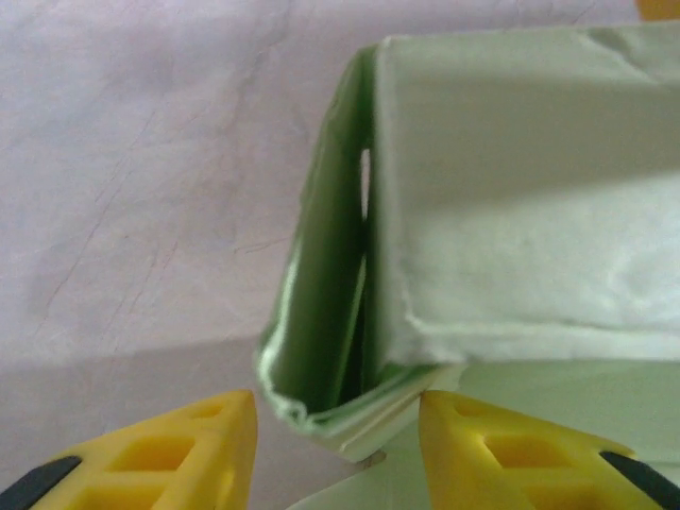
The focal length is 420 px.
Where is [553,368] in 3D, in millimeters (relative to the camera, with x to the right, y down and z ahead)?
(65, 33, 124)

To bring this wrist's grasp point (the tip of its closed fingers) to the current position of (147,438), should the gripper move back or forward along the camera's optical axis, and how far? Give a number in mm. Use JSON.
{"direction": "back", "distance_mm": 23}

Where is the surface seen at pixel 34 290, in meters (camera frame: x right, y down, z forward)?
(-0.111, 0.013, 0.153)

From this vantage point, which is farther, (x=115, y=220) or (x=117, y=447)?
(x=115, y=220)

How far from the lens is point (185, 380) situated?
132 millimetres

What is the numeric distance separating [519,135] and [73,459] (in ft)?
0.250

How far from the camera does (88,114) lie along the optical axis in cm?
19.7

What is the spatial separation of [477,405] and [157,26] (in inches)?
9.75

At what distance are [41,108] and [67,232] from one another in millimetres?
82

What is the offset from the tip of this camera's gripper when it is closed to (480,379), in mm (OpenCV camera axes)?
(43, 2, 32)

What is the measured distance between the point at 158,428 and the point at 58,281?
0.363 feet

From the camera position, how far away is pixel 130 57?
0.215 m

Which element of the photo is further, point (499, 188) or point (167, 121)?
point (167, 121)

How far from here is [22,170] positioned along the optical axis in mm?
183

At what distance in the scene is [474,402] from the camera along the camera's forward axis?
8.2 cm

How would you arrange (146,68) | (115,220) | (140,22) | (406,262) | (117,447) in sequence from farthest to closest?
(140,22) → (146,68) → (115,220) → (117,447) → (406,262)

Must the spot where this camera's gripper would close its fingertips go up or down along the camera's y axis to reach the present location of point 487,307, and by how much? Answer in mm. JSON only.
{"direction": "up", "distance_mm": 30}

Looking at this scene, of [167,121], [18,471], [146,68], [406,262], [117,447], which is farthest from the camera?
[146,68]

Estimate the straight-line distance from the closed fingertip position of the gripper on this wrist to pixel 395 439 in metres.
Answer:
0.035

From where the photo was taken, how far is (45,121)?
197 millimetres

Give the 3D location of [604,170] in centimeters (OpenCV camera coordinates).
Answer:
(2.7, -0.9, 4.2)

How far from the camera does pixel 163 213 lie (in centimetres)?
16.5

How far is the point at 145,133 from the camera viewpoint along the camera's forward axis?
18.7cm

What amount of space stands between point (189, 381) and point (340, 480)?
55 millimetres

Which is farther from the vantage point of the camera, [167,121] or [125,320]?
[167,121]

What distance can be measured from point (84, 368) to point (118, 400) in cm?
1.8

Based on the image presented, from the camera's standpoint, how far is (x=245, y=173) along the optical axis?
0.171 metres
